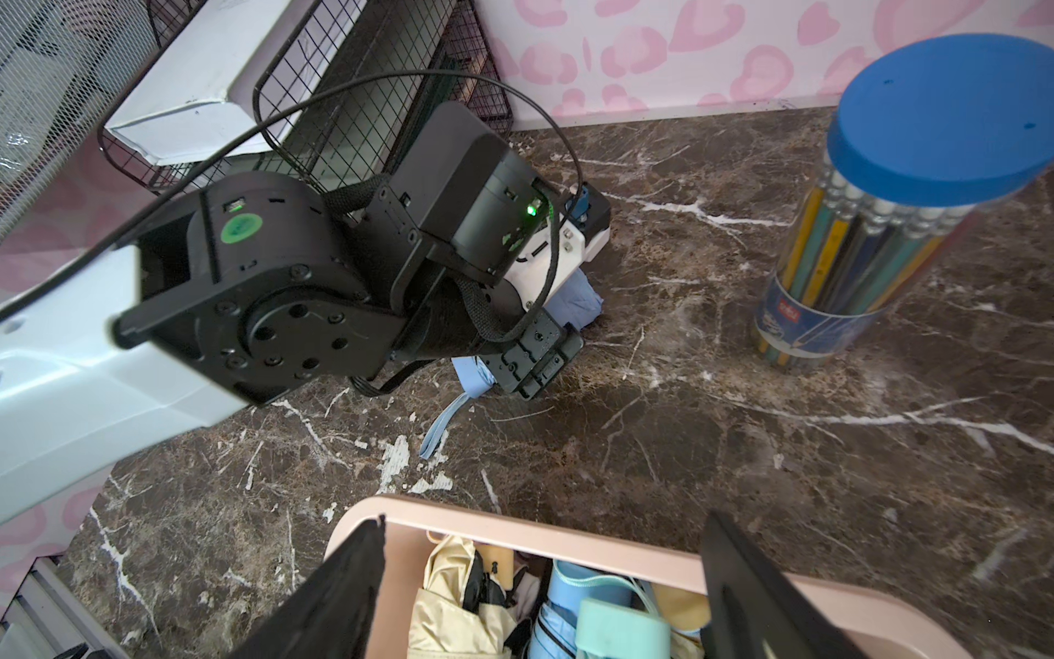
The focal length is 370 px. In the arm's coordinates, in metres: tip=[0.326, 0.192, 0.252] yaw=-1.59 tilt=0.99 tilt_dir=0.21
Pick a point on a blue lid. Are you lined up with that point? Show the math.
Blue lid: pixel (942, 127)
Going straight down, the gripper lands at: (600, 542)
Gap right in the picture ≈ 0.146 m
Gap up in the picture ≈ 0.126 m
Picture right, in the arm's axes = (cos(yaw), sin(yaw)) = (cos(-1.59), sin(-1.59)) = (-0.019, -1.000)
Picture up, in the arm's axes = (-sin(yaw), cos(yaw)) = (1.000, -0.019)
Move = gap right * picture right + gap up * picture up = 0.146 * (-0.019, -1.000) + 0.126 * (1.000, -0.019) = (0.123, -0.148) m
New position = tip + move = (0.326, 0.192) + (0.123, -0.148) = (0.449, 0.044) m
Length of the move = sqrt(0.123^2 + (-0.148)^2) = 0.192 m
Lined up (within 0.02 m)? 0.192 >= 0.02, so no
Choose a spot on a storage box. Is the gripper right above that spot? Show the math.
Storage box: pixel (184, 111)
Going straight down, the gripper lands at: (600, 542)
Gap right in the picture ≈ -0.260 m
Gap up in the picture ≈ 0.257 m
Picture right, in the arm's axes = (cos(yaw), sin(yaw)) = (cos(-1.59), sin(-1.59)) = (-0.019, -1.000)
Picture up, in the arm's axes = (-sin(yaw), cos(yaw)) = (1.000, -0.019)
Move = gap right * picture right + gap up * picture up = -0.260 * (-0.019, -1.000) + 0.257 * (1.000, -0.019) = (0.262, 0.255) m
New position = tip + move = (0.326, 0.192) + (0.262, 0.255) = (0.588, 0.447) m
Length of the move = sqrt(0.262^2 + 0.255^2) = 0.366 m
Lined up (within 0.02 m)? 0.366 >= 0.02, so no
